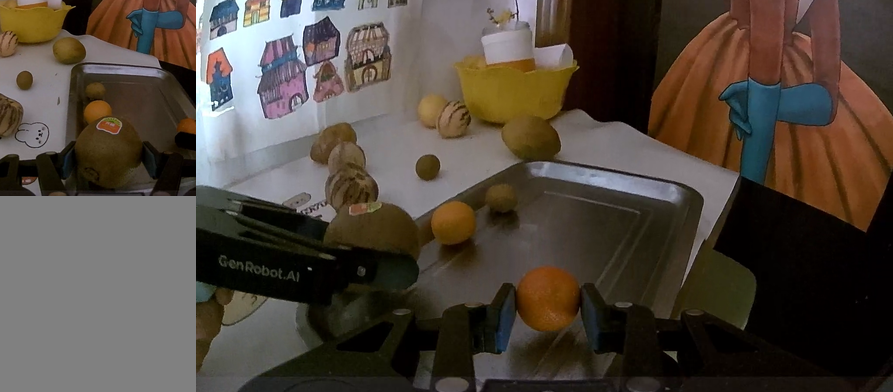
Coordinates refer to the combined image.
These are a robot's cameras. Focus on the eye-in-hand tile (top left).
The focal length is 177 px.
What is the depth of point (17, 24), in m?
0.34
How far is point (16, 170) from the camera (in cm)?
7.4
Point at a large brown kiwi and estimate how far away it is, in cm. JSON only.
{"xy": [108, 151], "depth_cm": 12.3}
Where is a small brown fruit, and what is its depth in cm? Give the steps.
Location: (95, 90)
Endpoints: (85, 91), (105, 91)
Size in the image = 105 - 85 = 20 px
Actual size ≈ 3.1 cm
Distance from the camera = focal length * actual size / size in the image = 177 * 3.1 / 20 = 27.4 cm
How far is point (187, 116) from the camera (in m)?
0.28
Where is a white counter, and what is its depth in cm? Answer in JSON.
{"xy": [50, 70], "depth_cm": 31.7}
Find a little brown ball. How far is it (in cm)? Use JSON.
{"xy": [24, 80], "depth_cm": 24.3}
